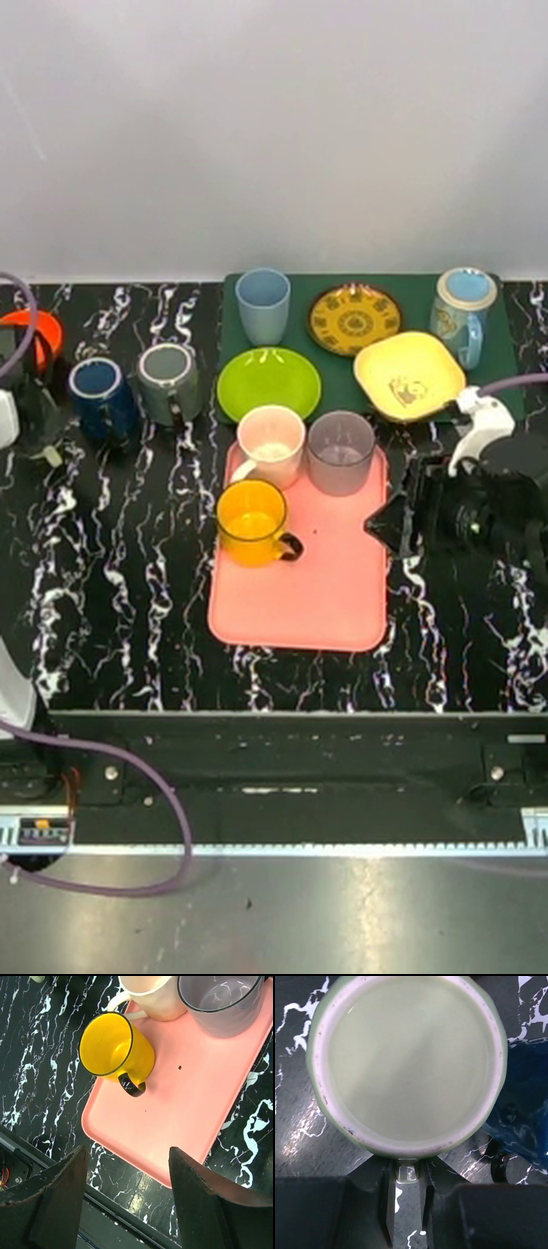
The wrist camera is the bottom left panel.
the pink tray near (194, 1112) depth along approach from fingertips ... 14.3 centimetres
the pink tray near (194, 1112) L-R distance from jaws ... right 9.3 centimetres
